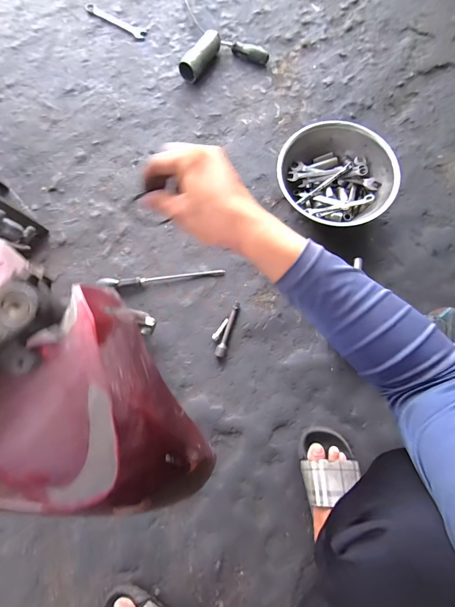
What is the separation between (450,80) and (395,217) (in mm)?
441

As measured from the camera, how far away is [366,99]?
773 millimetres

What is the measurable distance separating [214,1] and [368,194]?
2.426 feet

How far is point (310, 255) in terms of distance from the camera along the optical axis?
0.26 meters

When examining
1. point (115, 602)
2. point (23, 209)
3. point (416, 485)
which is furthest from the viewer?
point (23, 209)

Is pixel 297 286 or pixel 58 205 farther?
pixel 58 205

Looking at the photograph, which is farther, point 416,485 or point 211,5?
point 211,5

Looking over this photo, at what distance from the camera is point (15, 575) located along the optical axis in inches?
22.31

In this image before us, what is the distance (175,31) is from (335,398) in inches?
41.80

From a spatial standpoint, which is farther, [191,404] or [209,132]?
[209,132]

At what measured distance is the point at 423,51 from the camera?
79.7 cm

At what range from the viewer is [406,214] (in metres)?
0.70

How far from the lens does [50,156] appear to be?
0.75 metres

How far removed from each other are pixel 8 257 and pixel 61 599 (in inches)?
26.28

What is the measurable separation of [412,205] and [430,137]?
0.21 m

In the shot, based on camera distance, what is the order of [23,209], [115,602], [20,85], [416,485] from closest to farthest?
[416,485]
[115,602]
[23,209]
[20,85]

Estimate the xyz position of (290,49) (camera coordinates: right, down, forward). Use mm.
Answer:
(179, -716, 815)

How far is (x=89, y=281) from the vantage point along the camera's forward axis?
0.69 m

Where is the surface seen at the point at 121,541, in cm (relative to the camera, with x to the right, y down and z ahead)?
(-20.9, 46.9, 57.0)

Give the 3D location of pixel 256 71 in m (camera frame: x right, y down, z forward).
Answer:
(0.081, -0.640, 0.798)

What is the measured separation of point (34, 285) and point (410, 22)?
1.18 meters

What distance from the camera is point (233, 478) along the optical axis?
1.978ft

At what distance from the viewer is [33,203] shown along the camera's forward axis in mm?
727
